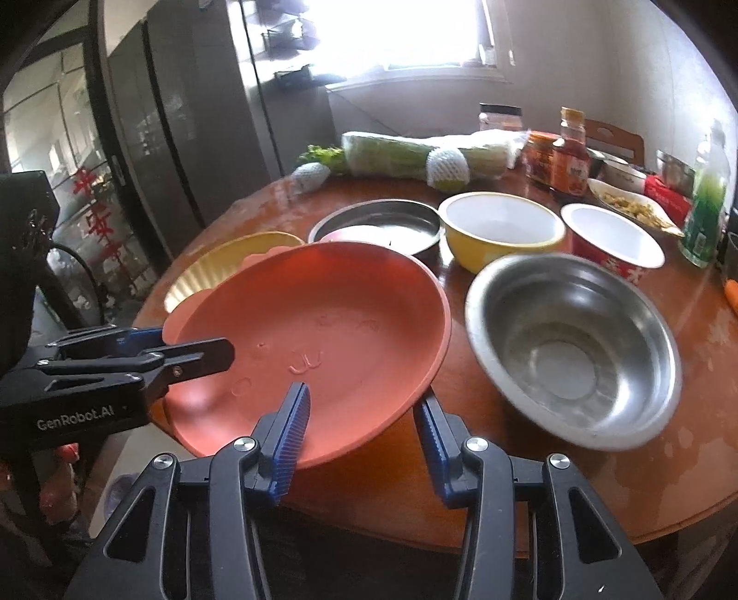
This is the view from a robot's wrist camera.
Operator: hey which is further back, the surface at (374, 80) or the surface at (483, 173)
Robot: The surface at (374, 80)
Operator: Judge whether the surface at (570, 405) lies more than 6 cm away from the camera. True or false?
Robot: True
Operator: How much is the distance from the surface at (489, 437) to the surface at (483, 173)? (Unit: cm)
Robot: 39.7 cm
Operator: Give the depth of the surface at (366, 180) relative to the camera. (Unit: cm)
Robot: 47.4 cm
